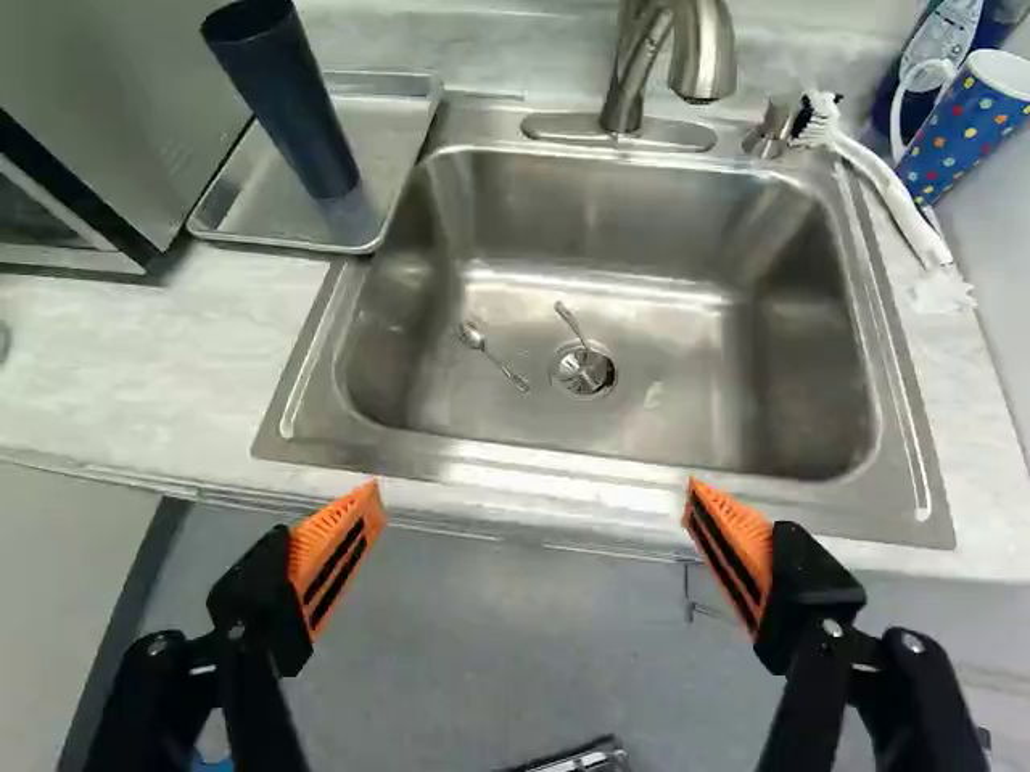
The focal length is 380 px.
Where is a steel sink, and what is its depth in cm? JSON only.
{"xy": [758, 377], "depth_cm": 56.1}
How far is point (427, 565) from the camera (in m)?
1.124
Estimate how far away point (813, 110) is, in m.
0.469
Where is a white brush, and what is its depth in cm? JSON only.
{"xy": [895, 203], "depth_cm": 44.8}
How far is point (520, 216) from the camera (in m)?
0.596
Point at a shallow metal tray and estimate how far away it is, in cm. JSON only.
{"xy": [258, 229], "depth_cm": 46.3}
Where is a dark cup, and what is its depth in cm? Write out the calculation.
Pixel: (288, 105)
Edge pixels: (256, 117), (321, 78)
Span in the image = √((321 − 256)² + (117 − 78)²) = 76 px
Physical span ≈ 7.7 cm
Distance = focal length × physical span ÷ span in the image = 380 × 7.7 ÷ 76 = 38.5 cm
